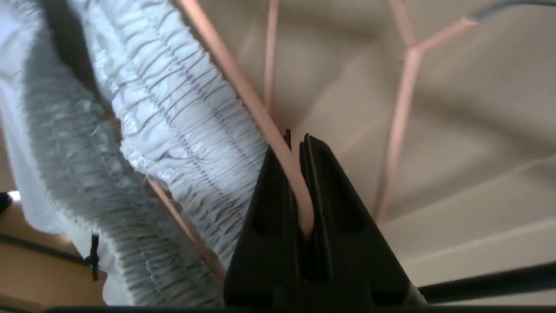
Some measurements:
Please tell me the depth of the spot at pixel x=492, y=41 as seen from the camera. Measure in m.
0.314 m

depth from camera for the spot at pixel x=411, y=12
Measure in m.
0.313 m

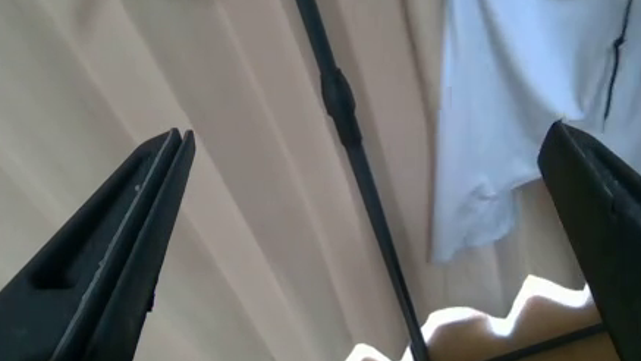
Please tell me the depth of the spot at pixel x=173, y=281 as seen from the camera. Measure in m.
0.961 m

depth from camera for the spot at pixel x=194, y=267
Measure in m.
0.976 m

